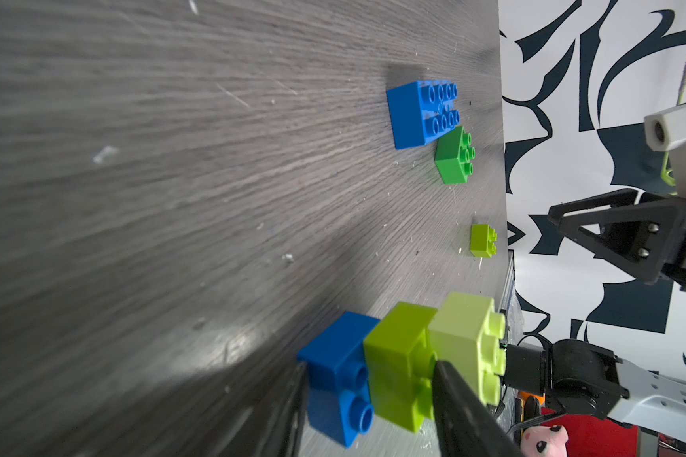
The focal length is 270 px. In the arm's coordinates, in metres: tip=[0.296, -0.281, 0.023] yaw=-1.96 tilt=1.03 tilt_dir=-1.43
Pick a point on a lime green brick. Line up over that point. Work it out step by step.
Lime green brick: at (396, 369)
Where the gripper would land: (362, 378)
Offset right in the picture ≈ -0.004 m
Offset up in the picture ≈ 0.009 m
Picture right, in the arm's axes = (cos(yaw), sin(yaw)) = (cos(-1.96), sin(-1.96)) = (-0.379, -0.925)
Picture up, in the arm's axes = (-sin(yaw), cos(yaw)) = (0.925, -0.379)
Move = offset right × picture right + offset up × picture up = -0.004 × (-0.379, -0.925) + 0.009 × (0.925, -0.379) = (0.010, 0.000) m
New position = tip + move = (0.296, -0.281) + (0.010, 0.000) = (0.306, -0.281) m
Length of the move = √(0.010² + 0.000²) = 0.010 m
Already lined up (within 0.02 m)? 0.010 < 0.02, so yes
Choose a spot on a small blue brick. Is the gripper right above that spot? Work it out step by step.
Small blue brick: at (337, 369)
Where the gripper would land: (362, 378)
Offset right in the picture ≈ -0.017 m
Offset up in the picture ≈ 0.012 m
Picture right, in the arm's axes = (cos(yaw), sin(yaw)) = (cos(-1.96), sin(-1.96)) = (-0.379, -0.925)
Picture up, in the arm's axes = (-sin(yaw), cos(yaw)) = (0.925, -0.379)
Move = offset right × picture right + offset up × picture up = -0.017 × (-0.379, -0.925) + 0.012 × (0.925, -0.379) = (0.018, 0.011) m
New position = tip + move = (0.296, -0.281) + (0.018, 0.011) = (0.314, -0.270) m
Length of the move = √(0.018² + 0.011²) = 0.021 m
Lined up (within 0.02 m)? 0.021 ≥ 0.02, so no
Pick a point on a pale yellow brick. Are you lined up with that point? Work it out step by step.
Pale yellow brick: at (461, 328)
Where the gripper would land: (362, 378)
Offset right in the picture ≈ 0.014 m
Offset up in the picture ≈ 0.020 m
Picture right, in the arm's axes = (cos(yaw), sin(yaw)) = (cos(-1.96), sin(-1.96)) = (-0.379, -0.925)
Picture up, in the arm's axes = (-sin(yaw), cos(yaw)) = (0.925, -0.379)
Move = offset right × picture right + offset up × picture up = 0.014 × (-0.379, -0.925) + 0.020 × (0.925, -0.379) = (0.013, -0.021) m
New position = tip + move = (0.296, -0.281) + (0.013, -0.021) = (0.309, -0.302) m
Length of the move = √(0.013² + (-0.021)²) = 0.025 m
Lined up (within 0.02 m)? 0.025 ≥ 0.02, so no
